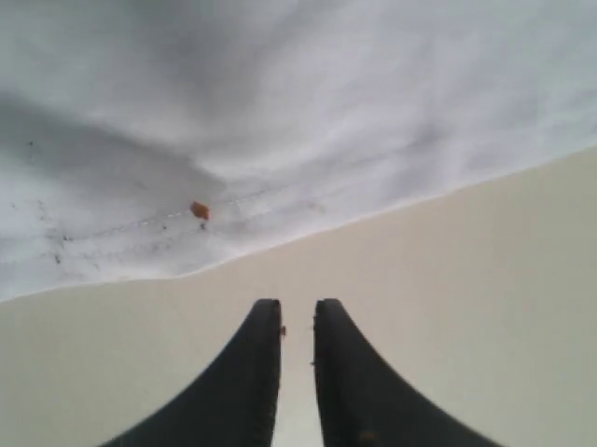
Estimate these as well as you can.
**Question:** Would moving the gripper 10 cm in its pointing direction leave it still before the hem @ (x=278, y=227)?
(1) Yes
(2) No
**Answer:** 2

**Question:** what's the side-to-side gap from the fingers to the hem @ (x=278, y=227)
Measure in cm.
**Answer:** Left by 0.6 cm.

**Question:** Give the vertical distance between the gripper's pointing direction and the hem @ (x=278, y=227) in the hand-mounted camera view. Measure in cm.
**Answer:** Up by 0.4 cm.

